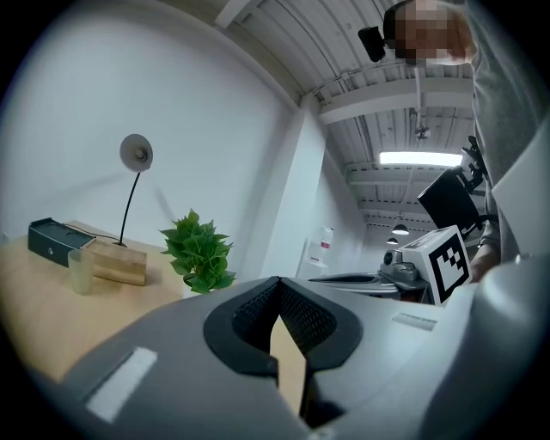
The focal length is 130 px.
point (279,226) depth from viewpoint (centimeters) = 105.4
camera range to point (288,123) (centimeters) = 132.5
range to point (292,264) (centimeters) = 123.1
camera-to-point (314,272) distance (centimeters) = 135.4
